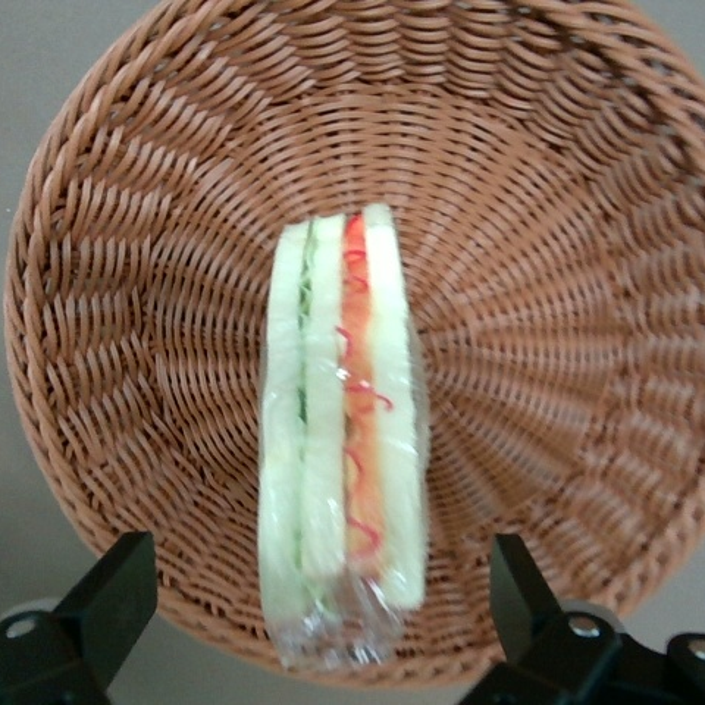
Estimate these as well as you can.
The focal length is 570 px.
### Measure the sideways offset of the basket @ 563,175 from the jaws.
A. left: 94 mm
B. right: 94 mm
B. right: 94 mm

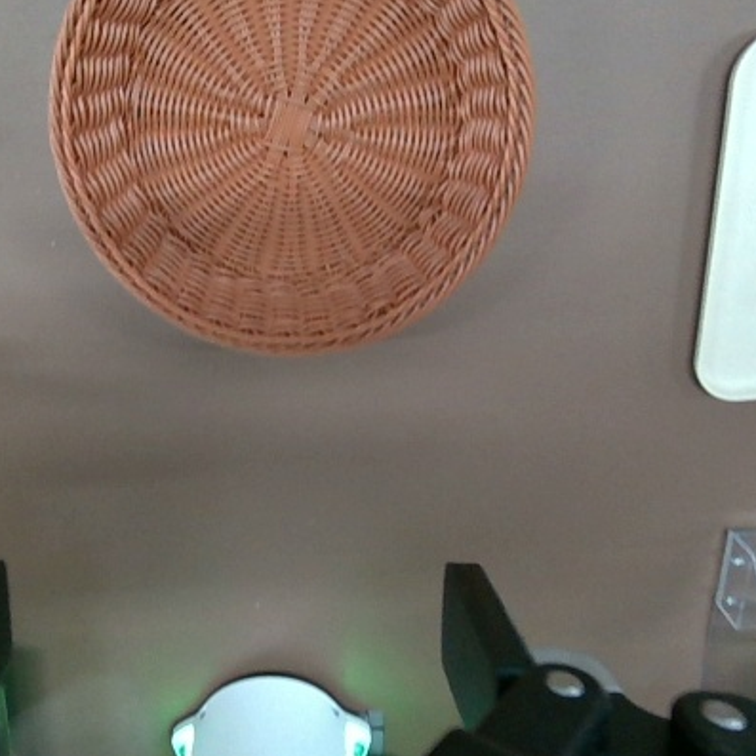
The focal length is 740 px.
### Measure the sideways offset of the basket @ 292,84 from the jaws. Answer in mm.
right: 17 mm

